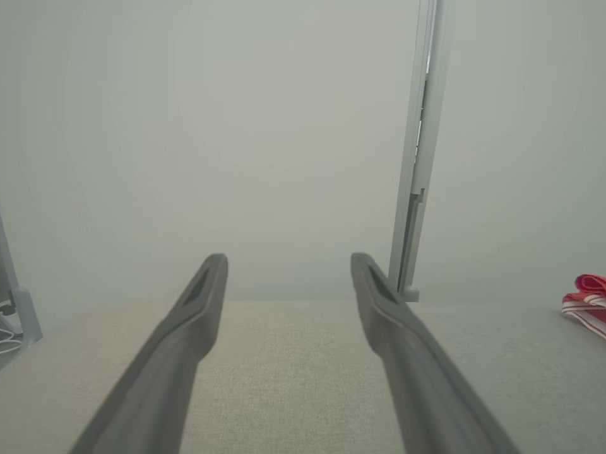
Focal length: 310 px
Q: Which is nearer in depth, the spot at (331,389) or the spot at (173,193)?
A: spot at (331,389)
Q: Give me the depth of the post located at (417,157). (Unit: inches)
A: 27.7
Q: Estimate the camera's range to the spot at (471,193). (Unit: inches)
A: 28.8
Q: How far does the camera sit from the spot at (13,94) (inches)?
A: 22.7
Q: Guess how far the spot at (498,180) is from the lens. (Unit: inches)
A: 28.4
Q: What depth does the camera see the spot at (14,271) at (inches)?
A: 27.6
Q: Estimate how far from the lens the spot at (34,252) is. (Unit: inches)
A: 27.1
